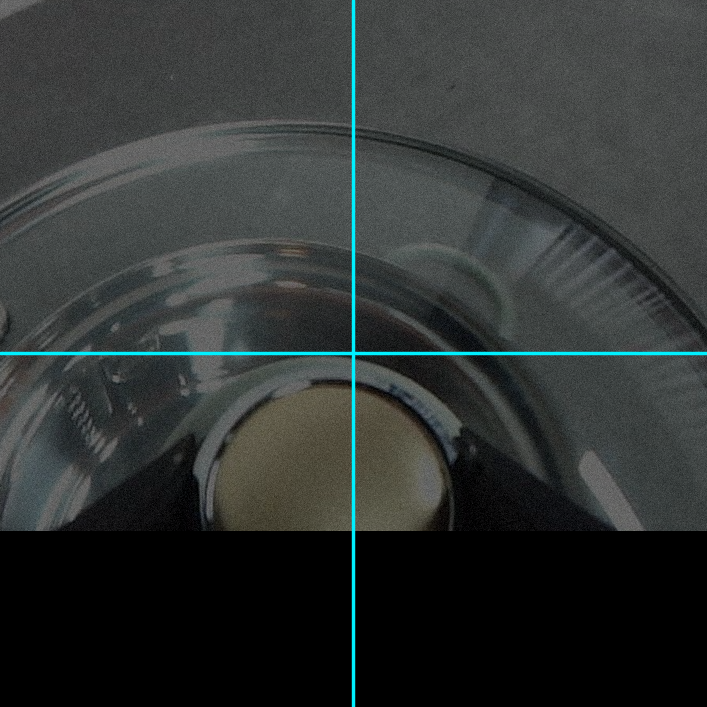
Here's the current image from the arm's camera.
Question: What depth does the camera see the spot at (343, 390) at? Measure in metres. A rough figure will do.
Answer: 0.13 m

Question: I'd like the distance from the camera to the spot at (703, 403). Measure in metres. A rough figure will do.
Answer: 0.20 m

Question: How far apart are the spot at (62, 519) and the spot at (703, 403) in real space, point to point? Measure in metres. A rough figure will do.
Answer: 0.16 m

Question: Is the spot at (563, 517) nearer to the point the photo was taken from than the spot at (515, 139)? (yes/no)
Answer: yes

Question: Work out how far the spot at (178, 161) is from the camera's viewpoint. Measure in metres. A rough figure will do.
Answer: 0.24 m

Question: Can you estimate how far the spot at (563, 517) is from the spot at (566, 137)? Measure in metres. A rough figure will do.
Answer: 0.51 m

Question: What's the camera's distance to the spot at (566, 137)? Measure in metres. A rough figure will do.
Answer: 0.59 m

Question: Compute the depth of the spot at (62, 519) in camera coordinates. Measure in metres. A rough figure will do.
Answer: 0.11 m

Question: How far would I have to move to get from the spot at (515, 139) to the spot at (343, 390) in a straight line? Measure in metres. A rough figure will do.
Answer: 0.48 m

